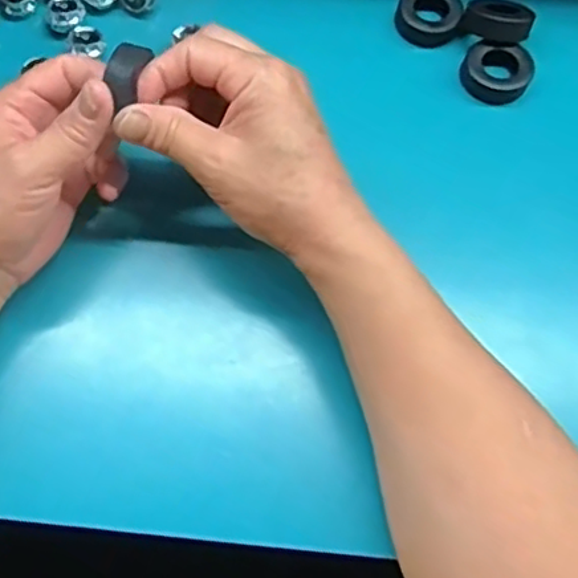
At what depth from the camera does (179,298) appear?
1.334 ft

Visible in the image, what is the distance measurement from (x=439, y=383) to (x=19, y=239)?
18.8 cm

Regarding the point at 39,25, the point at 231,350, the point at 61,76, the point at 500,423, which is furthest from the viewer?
the point at 39,25

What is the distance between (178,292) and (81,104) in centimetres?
12.1

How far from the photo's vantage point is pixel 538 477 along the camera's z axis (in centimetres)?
31.0

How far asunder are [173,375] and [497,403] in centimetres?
15.6

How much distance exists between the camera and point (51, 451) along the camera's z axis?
37.4 centimetres

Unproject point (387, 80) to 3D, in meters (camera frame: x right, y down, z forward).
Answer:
(0.060, -0.130, 0.472)

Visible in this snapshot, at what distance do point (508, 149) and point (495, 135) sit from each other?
1.1 centimetres

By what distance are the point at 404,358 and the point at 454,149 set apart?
0.627 feet

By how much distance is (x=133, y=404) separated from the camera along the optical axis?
388mm

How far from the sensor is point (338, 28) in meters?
0.475

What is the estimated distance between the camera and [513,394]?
0.328 metres

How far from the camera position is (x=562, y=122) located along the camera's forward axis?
0.467m

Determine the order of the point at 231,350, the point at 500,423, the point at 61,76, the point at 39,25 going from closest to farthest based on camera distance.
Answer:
the point at 500,423 < the point at 61,76 < the point at 231,350 < the point at 39,25

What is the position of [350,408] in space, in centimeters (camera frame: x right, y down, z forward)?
(2.7, 5.5, 38.6)

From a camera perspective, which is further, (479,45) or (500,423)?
(479,45)

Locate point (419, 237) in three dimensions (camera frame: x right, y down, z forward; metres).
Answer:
(0.076, -0.033, 0.477)

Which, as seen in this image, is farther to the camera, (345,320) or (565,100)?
(565,100)

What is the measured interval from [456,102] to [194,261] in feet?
0.617

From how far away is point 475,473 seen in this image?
0.313 metres

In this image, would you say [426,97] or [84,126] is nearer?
[84,126]

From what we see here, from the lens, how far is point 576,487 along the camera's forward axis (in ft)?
1.026
